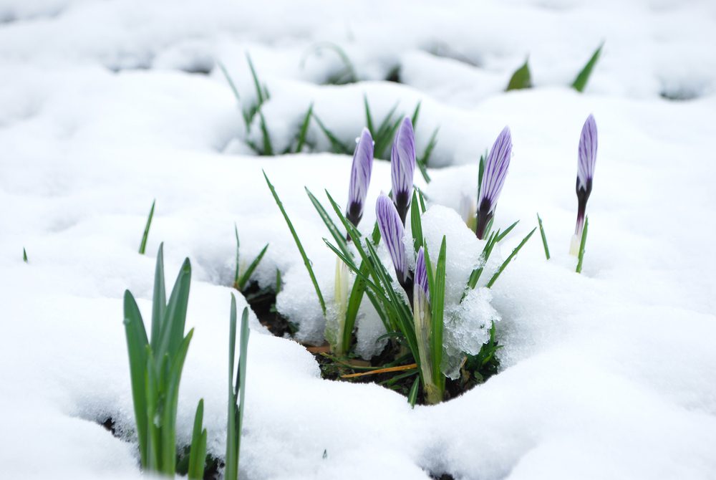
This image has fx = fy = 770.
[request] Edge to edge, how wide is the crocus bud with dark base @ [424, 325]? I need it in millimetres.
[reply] 8 mm
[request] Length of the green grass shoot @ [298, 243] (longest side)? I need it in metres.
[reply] 0.092 m
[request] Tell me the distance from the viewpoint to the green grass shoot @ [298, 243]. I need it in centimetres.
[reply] 45.2 cm
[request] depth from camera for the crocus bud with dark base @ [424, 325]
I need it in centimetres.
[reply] 39.6 cm
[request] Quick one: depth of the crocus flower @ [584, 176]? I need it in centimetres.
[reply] 44.2 cm
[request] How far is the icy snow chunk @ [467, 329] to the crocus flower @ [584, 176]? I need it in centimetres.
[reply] 11.9 cm
